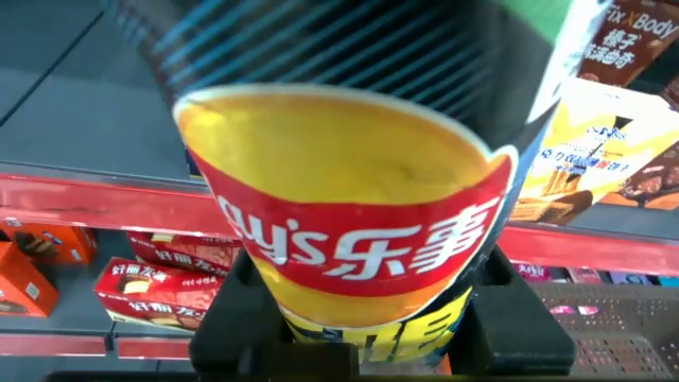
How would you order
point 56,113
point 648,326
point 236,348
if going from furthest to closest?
point 648,326 → point 56,113 → point 236,348

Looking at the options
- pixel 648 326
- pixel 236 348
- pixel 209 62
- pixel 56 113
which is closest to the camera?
pixel 209 62

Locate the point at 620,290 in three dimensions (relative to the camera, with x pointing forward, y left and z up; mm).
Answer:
(392, -320, -112)

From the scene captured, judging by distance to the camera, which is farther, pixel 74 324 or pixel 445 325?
pixel 74 324

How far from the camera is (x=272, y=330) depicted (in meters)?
0.077

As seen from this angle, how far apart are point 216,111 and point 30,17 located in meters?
0.517

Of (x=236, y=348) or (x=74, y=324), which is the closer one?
(x=236, y=348)

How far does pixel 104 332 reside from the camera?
0.552m

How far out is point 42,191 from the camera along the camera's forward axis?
275 mm

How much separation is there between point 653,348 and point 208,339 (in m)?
0.571

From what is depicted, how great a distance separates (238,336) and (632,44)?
22.06 inches

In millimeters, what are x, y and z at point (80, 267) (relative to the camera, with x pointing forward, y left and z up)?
(592, 435, -131)

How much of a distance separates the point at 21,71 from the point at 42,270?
0.378 meters

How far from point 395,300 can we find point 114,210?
0.982 feet

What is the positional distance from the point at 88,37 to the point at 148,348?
0.462 metres

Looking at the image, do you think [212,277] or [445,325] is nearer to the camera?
[445,325]

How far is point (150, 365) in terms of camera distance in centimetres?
57.4

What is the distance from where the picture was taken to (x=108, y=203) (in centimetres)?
28.6

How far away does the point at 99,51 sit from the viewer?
382mm

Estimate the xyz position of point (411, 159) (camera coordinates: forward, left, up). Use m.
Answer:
(0.042, -0.009, 0.004)

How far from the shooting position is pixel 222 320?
78mm

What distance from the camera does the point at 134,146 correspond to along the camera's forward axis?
30.7 cm

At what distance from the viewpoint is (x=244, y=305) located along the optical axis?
8.2cm
